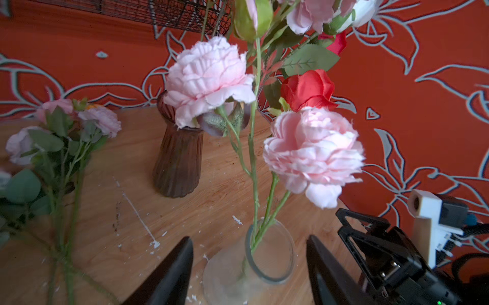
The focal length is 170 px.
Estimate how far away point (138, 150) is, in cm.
43.2
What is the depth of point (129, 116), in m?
0.487
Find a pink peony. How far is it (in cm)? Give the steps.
Position in the image: (313, 150)
Endpoints: (285, 183), (347, 120)
Apparent size = √((347 - 285)² + (183 - 120)²) = 88 px
Actual size ≈ 6.2 cm
Distance = focal length × actual size / apparent size = 170 × 6.2 / 88 = 12.0 cm
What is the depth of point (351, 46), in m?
0.548
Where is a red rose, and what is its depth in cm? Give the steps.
Position in the image: (308, 89)
Endpoints: (281, 94), (334, 88)
Apparent size = √((334 - 281)² + (94 - 88)²) = 53 px
Actual size ≈ 6.2 cm
Distance = focal length × actual size / apparent size = 170 × 6.2 / 53 = 19.9 cm
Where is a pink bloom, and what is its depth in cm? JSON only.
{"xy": [65, 103], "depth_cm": 34.8}
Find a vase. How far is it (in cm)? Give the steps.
Position in the image: (177, 166)
Endpoints: (161, 144), (202, 147)
Apparent size = √((202 - 161)² + (147 - 144)²) = 41 px
Actual size ≈ 7.5 cm
Distance = focal length × actual size / apparent size = 170 × 7.5 / 41 = 31.1 cm
